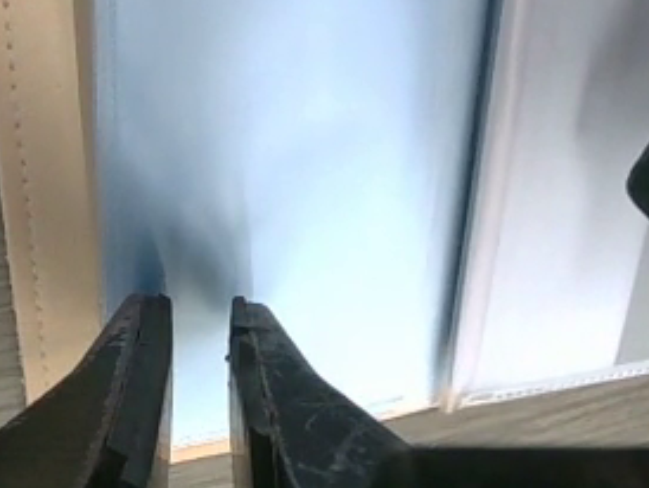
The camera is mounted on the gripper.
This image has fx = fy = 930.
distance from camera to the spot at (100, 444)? About 0.084 meters.
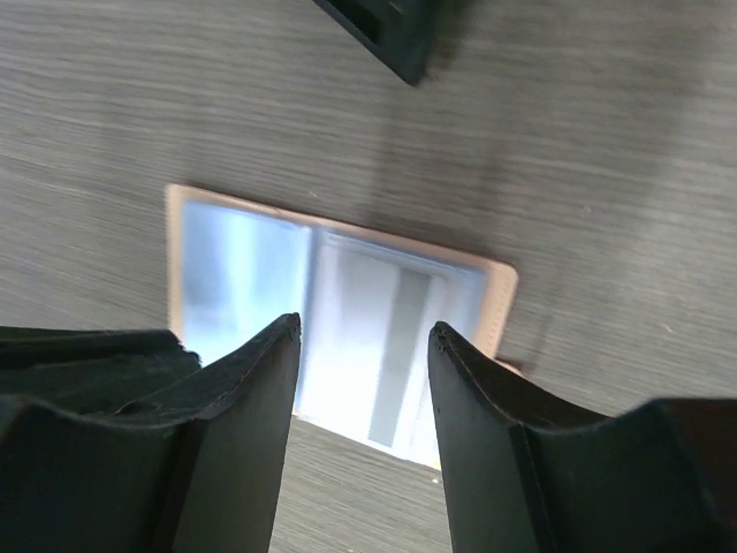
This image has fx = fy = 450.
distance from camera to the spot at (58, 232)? About 0.249 meters.
